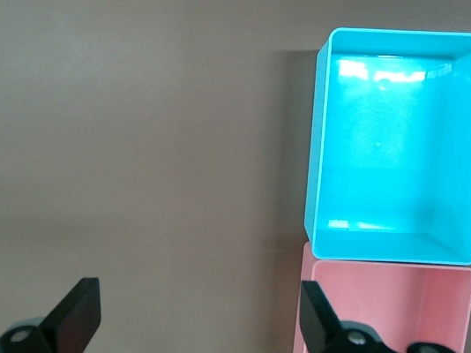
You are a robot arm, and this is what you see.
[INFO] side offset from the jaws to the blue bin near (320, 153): right 14.7 cm
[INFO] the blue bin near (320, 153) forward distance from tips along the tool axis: 31.8 cm
